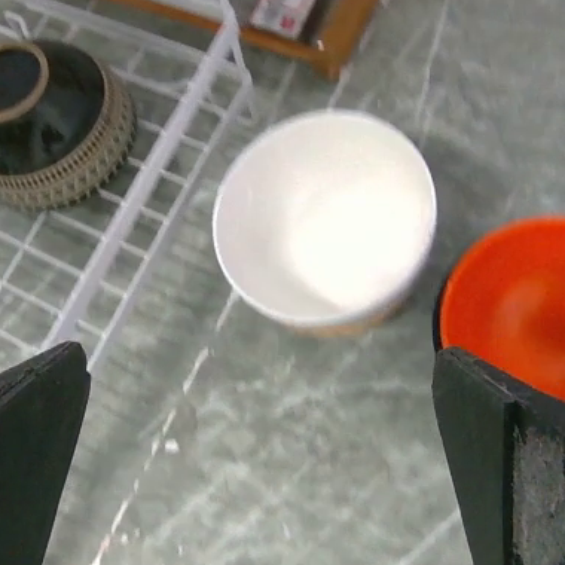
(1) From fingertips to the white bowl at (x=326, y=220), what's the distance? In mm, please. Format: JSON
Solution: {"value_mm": 210}
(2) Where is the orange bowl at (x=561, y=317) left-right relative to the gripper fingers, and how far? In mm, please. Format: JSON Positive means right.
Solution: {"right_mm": 153}
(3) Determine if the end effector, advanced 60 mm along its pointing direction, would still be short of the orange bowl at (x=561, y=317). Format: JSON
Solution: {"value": true}
